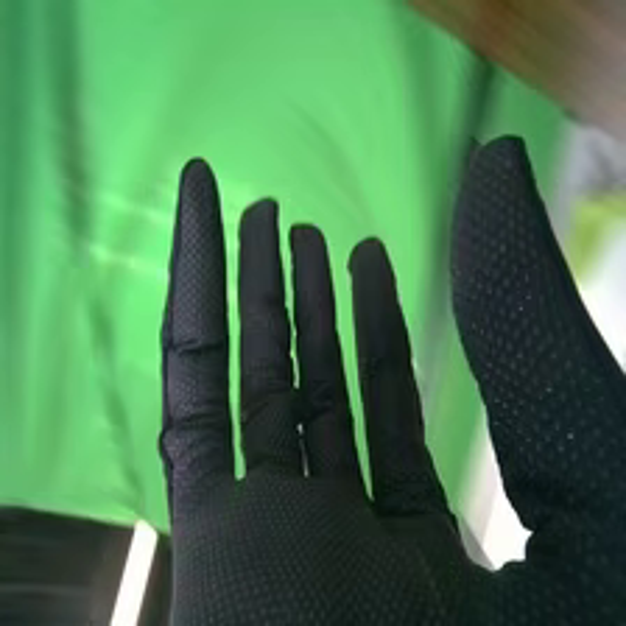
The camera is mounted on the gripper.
From where the picture was taken, the spot at column 143, row 74 is about 95 cm away.
When the spot at column 90, row 163 and the spot at column 448, row 99 are compared by distance to the camera, the closer is the spot at column 90, row 163.
From the viewpoint of this photo, the spot at column 104, row 392 is 106 cm away.
